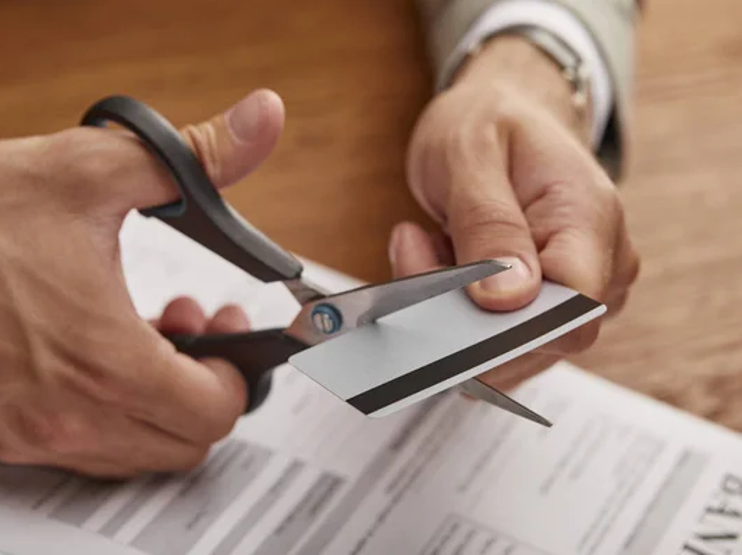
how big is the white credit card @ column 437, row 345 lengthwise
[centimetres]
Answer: 8.5
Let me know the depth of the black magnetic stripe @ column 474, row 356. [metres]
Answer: 0.426
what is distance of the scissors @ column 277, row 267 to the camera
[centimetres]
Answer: 48.2
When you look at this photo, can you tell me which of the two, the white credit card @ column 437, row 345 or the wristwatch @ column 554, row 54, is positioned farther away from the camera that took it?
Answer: wristwatch
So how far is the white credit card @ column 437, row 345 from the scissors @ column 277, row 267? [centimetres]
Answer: 7.2
